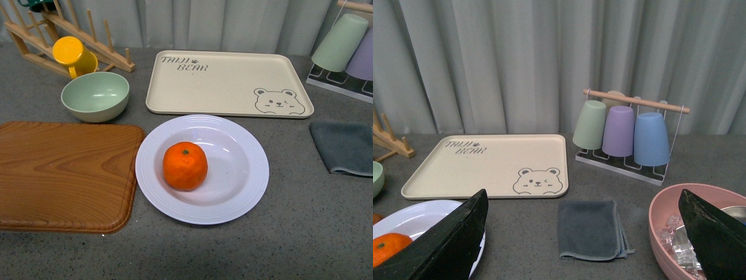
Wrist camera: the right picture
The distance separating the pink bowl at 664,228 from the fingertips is 37.1 centimeters.
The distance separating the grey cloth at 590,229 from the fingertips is 36.2 centimeters.
